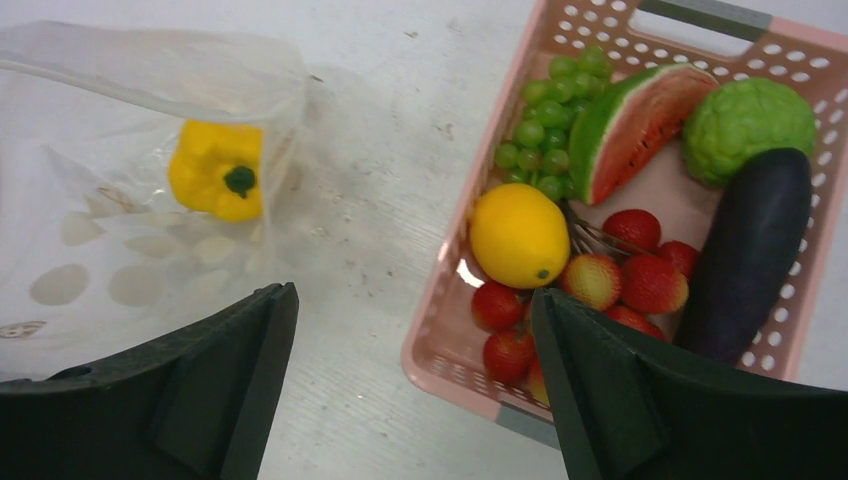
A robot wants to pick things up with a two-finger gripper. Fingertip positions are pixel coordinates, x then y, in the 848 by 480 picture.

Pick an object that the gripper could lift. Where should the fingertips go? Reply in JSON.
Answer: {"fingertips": [[200, 223], [247, 119]]}

